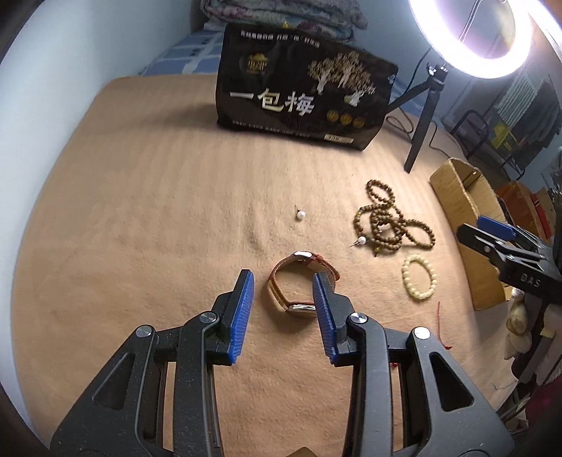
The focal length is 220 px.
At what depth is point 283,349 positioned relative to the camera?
0.160 metres

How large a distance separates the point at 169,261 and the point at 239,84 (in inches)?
8.56

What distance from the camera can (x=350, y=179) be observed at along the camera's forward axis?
0.905 ft

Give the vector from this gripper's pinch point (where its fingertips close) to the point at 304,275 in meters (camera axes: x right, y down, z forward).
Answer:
(0.022, 0.015, 0.067)

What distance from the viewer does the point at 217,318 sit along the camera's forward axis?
7.8cm

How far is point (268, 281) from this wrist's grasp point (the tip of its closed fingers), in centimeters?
5.5

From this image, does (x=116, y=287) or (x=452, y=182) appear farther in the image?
(x=452, y=182)

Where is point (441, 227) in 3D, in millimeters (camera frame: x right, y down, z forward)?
(254, 9, 277)

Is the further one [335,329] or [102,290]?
[102,290]

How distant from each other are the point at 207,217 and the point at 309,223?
0.346 ft

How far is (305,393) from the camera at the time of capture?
0.143 meters

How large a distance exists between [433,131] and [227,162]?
59.1cm

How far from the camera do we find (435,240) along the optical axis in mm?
259

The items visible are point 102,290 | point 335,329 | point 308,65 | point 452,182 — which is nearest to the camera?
point 335,329

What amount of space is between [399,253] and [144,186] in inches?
12.05

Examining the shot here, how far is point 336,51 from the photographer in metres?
0.200

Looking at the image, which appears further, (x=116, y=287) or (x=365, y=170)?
(x=365, y=170)

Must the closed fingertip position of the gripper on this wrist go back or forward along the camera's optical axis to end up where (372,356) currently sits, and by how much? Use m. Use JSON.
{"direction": "back", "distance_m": 0.075}

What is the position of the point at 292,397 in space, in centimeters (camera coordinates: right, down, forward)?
(0.9, 14.9, 13.9)

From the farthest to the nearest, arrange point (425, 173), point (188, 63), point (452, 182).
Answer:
point (188, 63) > point (425, 173) > point (452, 182)

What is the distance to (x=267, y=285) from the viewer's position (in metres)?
0.185

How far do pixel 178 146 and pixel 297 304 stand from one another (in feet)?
0.757

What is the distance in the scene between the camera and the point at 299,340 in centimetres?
16.7

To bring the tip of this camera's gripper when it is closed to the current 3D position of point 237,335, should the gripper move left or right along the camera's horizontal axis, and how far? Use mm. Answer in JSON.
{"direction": "left", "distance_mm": 17}

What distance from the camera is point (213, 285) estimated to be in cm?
17.5

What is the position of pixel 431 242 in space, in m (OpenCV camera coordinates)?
(0.213, 0.029, 0.254)

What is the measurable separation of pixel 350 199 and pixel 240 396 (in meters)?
0.242
